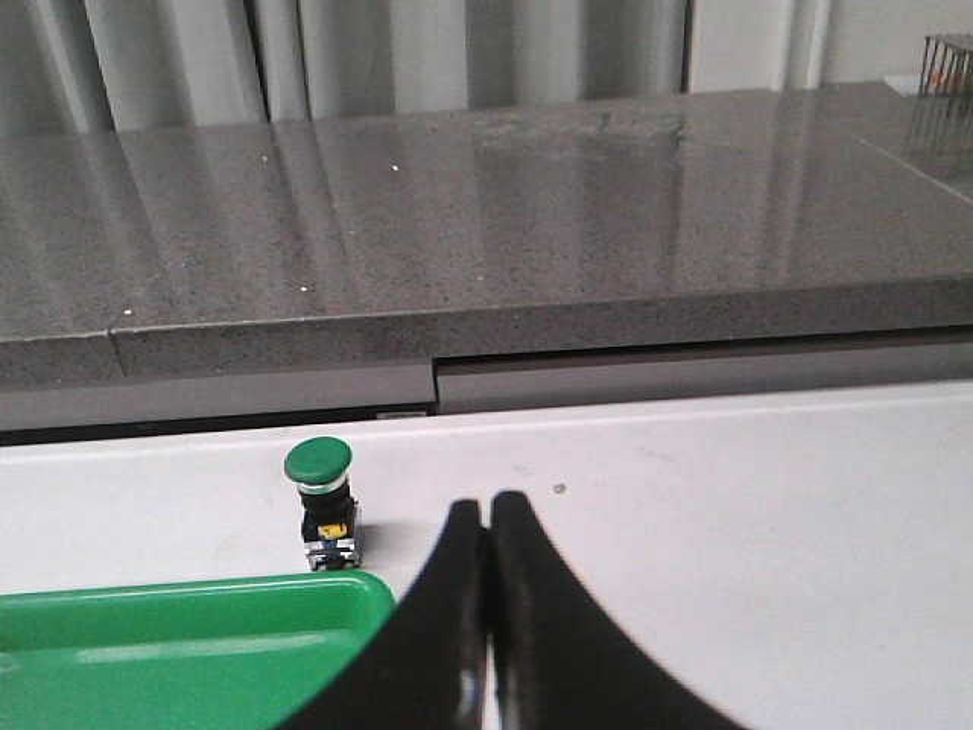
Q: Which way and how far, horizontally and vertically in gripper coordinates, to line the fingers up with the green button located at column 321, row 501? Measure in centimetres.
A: left by 9.7 cm, then down by 16.3 cm
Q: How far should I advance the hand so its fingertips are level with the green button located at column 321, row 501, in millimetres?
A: approx. 274 mm
